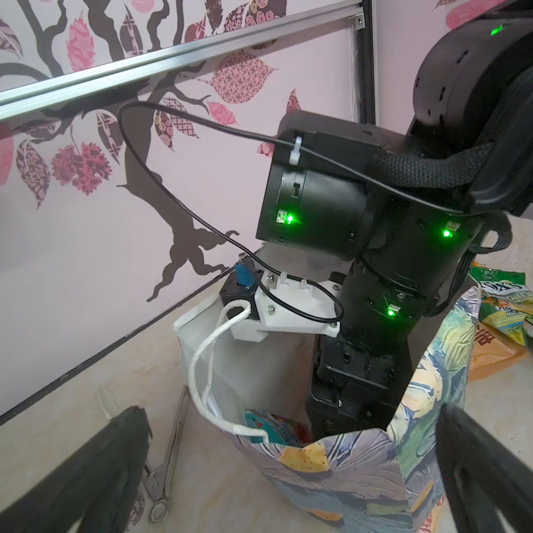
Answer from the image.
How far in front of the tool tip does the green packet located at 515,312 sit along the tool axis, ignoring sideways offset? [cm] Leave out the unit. 25.6
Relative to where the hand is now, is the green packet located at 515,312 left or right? right
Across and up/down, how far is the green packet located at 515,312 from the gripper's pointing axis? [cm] right 30.7; down 15.5
